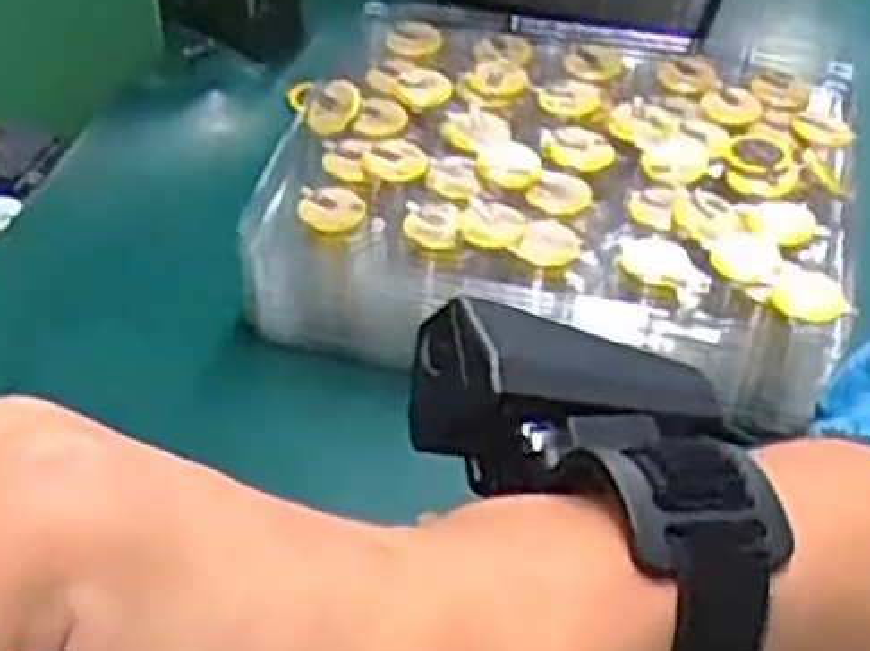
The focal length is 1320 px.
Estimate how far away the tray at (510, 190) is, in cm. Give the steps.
Edge pixels: (238, 221), (855, 314)
Physical span ≈ 20.1 cm
Span in pixels = √((855 − 238)² + (314 − 221)²) = 624 px
Depth = focal length × physical span ÷ span in pixels = 1320 × 20.1 ÷ 624 = 42.5 cm
